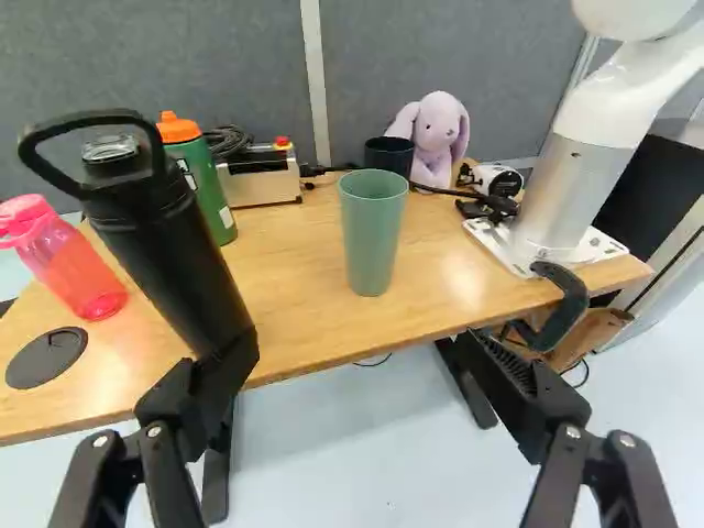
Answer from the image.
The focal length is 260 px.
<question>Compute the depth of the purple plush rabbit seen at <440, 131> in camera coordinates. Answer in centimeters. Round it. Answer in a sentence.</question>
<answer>The purple plush rabbit seen at <440, 131> is at a depth of 58 centimeters.</answer>
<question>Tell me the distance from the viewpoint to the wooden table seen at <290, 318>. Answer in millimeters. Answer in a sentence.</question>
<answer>Seen from the camera, the wooden table seen at <290, 318> lies at a depth of 372 millimeters.</answer>
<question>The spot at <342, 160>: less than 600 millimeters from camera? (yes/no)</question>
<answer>No</answer>
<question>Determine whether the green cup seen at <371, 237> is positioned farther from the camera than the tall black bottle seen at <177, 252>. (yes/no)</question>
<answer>Yes</answer>
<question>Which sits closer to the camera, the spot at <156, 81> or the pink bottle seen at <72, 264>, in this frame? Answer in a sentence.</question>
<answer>Looking at the spot at <156, 81> and the pink bottle seen at <72, 264>, the camera sits closer to the pink bottle seen at <72, 264>.</answer>
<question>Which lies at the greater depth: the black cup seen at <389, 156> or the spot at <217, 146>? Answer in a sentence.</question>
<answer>Of the black cup seen at <389, 156> and the spot at <217, 146>, the one sitting further away is the spot at <217, 146>.</answer>
